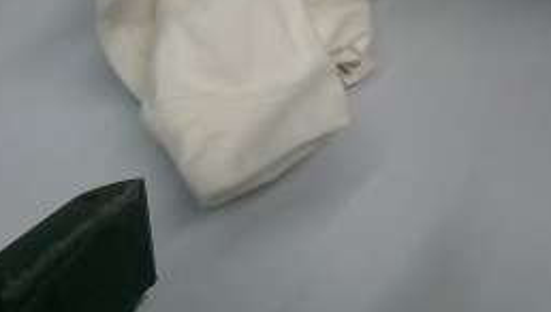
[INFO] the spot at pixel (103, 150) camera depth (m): 0.175
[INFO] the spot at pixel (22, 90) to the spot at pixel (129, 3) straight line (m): 0.053
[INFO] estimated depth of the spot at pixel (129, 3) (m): 0.183
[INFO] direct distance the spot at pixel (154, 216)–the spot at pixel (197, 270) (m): 0.024
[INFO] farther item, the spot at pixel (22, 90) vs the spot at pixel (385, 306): spot at pixel (22, 90)
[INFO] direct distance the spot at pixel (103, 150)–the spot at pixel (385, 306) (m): 0.113
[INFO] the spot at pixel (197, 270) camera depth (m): 0.150
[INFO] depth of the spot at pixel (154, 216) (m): 0.160
